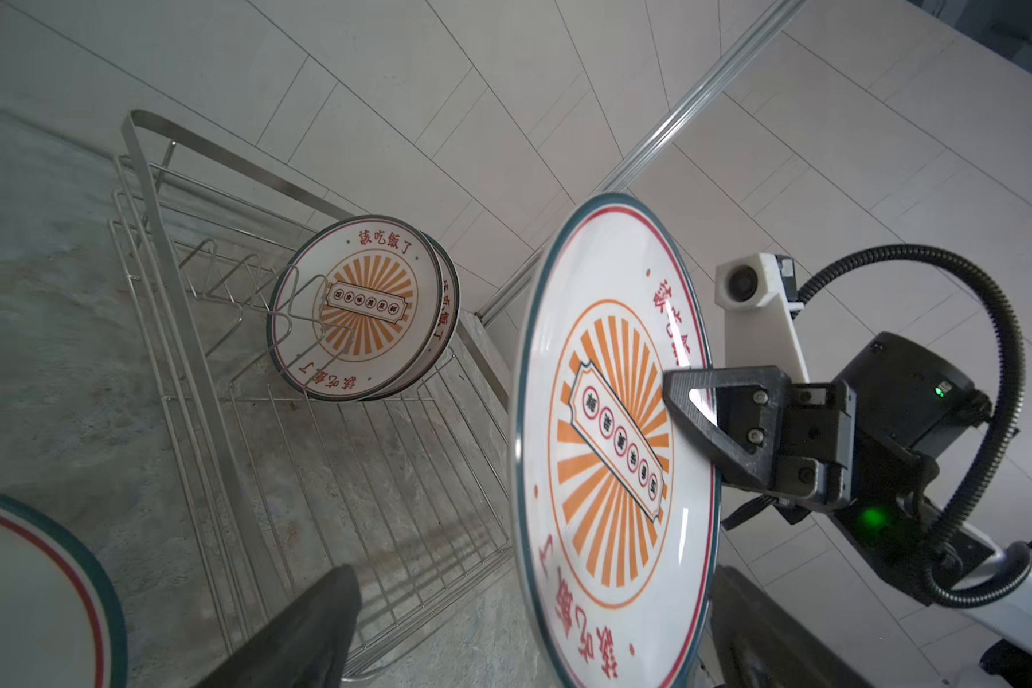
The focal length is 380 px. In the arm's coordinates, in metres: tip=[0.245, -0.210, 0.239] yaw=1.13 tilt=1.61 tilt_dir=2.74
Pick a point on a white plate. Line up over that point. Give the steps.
White plate: pixel (357, 294)
Going straight down, the gripper lands at: (528, 589)
Offset right in the image ≈ -0.115 m
Offset up in the image ≈ 0.315 m
Image right, in the arm's axes = (cos(yaw), sin(yaw)) = (cos(1.13), sin(1.13)) = (0.427, 0.904)
Image up, in the arm's axes = (-sin(yaw), cos(yaw)) = (-0.904, 0.427)
Move = offset right × image right + offset up × image up = -0.115 × (0.427, 0.904) + 0.315 × (-0.904, 0.427) = (-0.334, 0.031) m
New position = tip + move = (0.245, -0.210) + (-0.334, 0.031) = (-0.089, -0.179) m
Distance to move = √((-0.334)² + 0.031²) = 0.335 m
Lined up before moving (within 0.02 m)? 0.335 ≥ 0.02, so no
